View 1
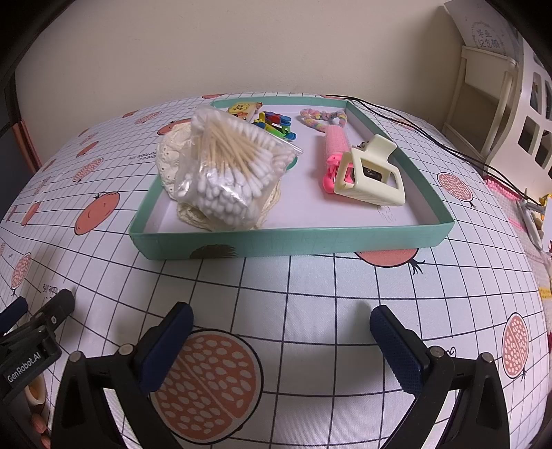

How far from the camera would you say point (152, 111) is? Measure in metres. 0.404
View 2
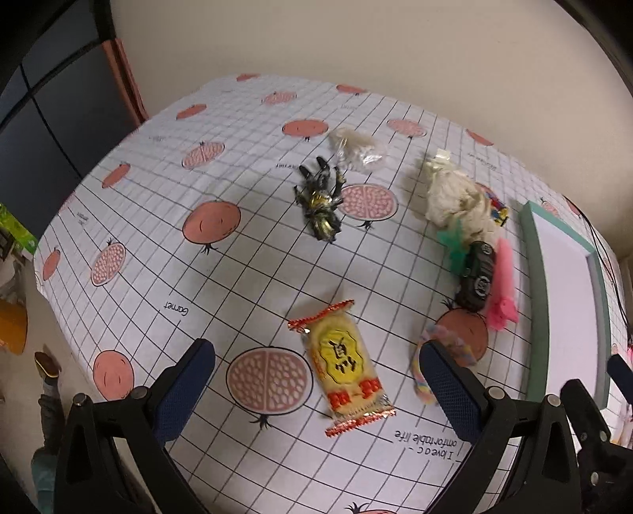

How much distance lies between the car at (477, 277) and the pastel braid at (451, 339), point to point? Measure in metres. 0.062
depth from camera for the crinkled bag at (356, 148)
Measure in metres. 0.270
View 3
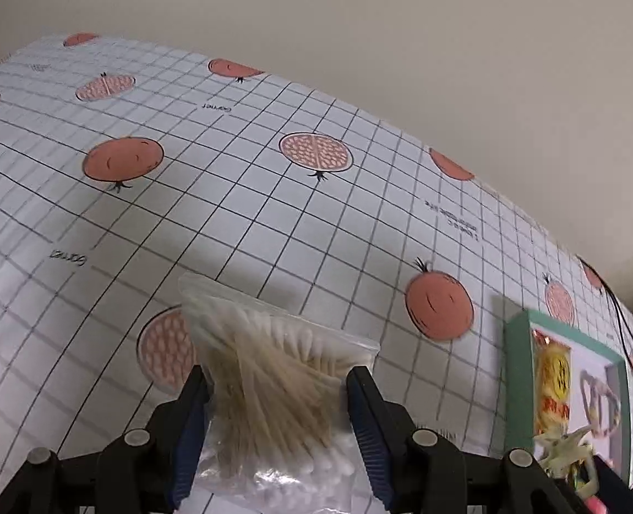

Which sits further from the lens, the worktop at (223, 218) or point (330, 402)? worktop at (223, 218)
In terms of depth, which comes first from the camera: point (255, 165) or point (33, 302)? point (33, 302)
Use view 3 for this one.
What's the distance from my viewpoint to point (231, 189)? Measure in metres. 0.258
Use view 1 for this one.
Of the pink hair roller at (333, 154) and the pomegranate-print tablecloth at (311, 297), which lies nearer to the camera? pomegranate-print tablecloth
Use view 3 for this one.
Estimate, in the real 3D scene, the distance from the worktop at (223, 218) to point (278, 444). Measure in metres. 0.182
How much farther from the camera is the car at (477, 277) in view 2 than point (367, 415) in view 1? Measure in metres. 0.112
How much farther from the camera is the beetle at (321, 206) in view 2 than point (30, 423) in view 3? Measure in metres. 0.108
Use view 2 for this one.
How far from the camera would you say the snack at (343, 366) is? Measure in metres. 0.163
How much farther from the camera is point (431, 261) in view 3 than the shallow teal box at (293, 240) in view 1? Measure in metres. 0.156
